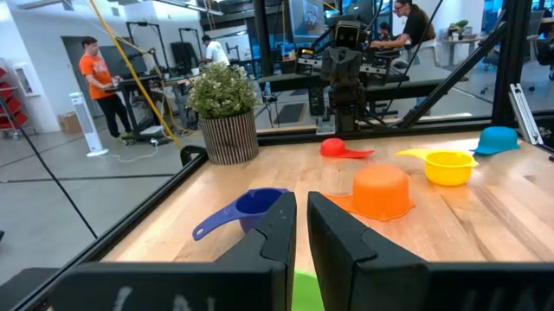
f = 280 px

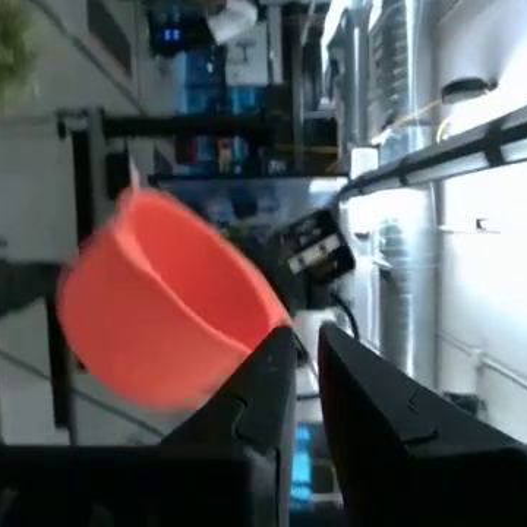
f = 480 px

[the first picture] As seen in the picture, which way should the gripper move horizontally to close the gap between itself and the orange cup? Right.
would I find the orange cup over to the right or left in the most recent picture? Left.
